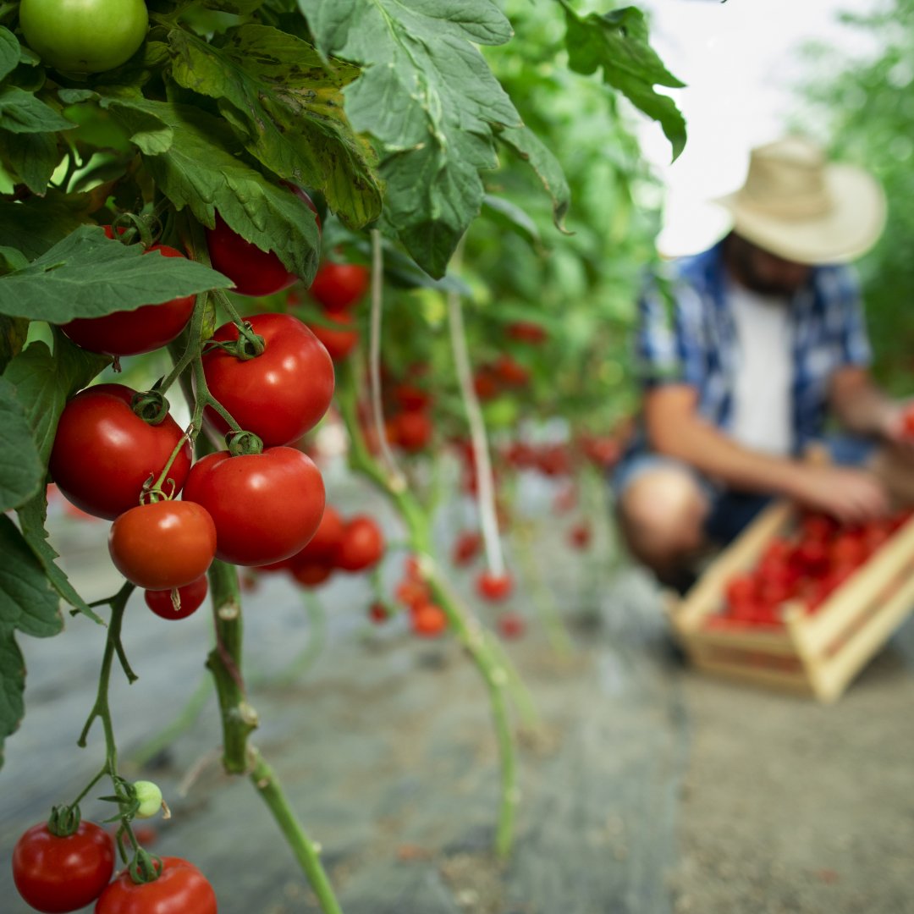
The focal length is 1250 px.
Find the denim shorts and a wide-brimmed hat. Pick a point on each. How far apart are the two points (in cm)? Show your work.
Denim shorts: at (729, 499), depth: about 261.3 cm
Wide-brimmed hat: at (806, 204), depth: about 251.6 cm
Difference across the image: about 61.3 cm
Depth difference = 261.3 - 251.6 = 9.7 cm
Total distance = sqrt(difference across the image^2 + depth difference^2) = sqrt(61.3^2 + 9.7^2) = 62.1 cm
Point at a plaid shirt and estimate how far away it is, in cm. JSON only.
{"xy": [717, 343], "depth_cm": 255.5}
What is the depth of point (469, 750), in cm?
194.3
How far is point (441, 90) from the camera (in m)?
1.12
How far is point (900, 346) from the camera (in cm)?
333.4
